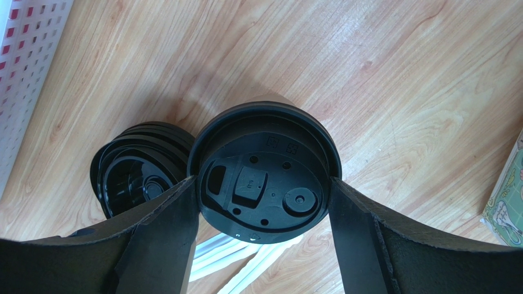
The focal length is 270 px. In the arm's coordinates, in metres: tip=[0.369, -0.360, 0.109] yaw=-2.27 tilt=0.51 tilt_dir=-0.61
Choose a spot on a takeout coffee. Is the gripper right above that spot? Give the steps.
Takeout coffee: at (264, 178)
Spot straight below the gripper: (263, 183)
Error right in the image ~ 0.001 m
Error up in the image ~ 0.007 m
Image right, in the arm's axes = (cos(yaw), sin(yaw)) = (cos(-2.27), sin(-2.27)) = (-0.644, -0.765)
Image up, in the arm's axes = (-sin(yaw), cos(yaw)) = (0.765, -0.644)
Move = error right * image right + error up * image up = 0.001 * (-0.644, -0.765) + 0.007 * (0.765, -0.644) = (0.005, -0.005) m
Target = tip + move = (0.369, -0.360) + (0.005, -0.005) = (0.374, -0.365) m
Length of the move = sqrt(0.005**2 + (-0.005)**2) = 0.007 m
Lined up (within 0.02 m)? 0.007 < 0.02, so yes
